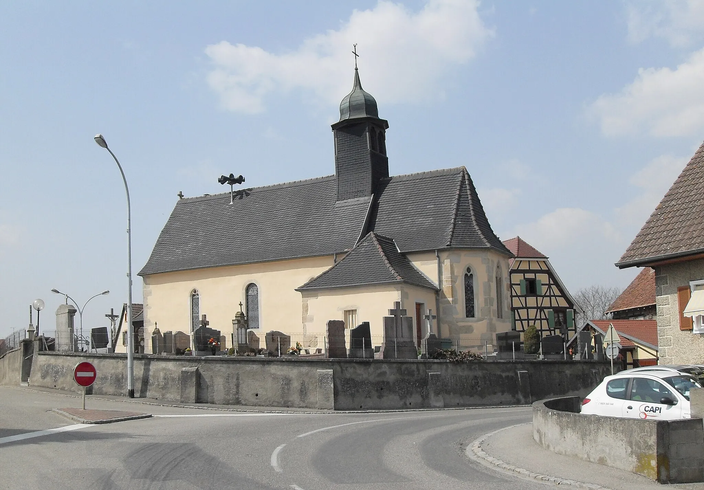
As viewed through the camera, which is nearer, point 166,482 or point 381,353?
point 166,482

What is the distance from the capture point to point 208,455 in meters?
12.1

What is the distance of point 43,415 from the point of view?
18.6m

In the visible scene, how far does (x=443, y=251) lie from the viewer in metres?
33.8

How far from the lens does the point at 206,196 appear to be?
142ft

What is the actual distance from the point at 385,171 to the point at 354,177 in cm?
184

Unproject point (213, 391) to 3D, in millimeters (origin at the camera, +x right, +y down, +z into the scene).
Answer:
(-4235, 4487, 23797)

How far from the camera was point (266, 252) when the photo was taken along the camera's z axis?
3759 centimetres

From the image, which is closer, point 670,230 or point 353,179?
point 670,230

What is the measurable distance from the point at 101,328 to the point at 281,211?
12769mm

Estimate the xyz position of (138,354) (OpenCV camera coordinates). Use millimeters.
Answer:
(-7156, 3650, 26000)

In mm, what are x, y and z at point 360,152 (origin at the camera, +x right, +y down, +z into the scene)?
(410, -4489, 37812)

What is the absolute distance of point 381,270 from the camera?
3134 cm

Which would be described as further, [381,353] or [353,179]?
[353,179]

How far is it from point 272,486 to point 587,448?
16.3 ft

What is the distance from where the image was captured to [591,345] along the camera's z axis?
33906 mm

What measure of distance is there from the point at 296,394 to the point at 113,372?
7.20m

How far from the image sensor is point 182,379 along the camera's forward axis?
24.0 metres

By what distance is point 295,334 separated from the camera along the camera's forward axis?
90.8 feet

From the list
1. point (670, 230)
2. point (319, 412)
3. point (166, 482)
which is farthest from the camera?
point (319, 412)

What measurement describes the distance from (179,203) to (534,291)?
2128 cm

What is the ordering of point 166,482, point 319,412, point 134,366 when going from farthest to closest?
point 134,366
point 319,412
point 166,482

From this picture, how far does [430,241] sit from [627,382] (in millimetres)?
21349
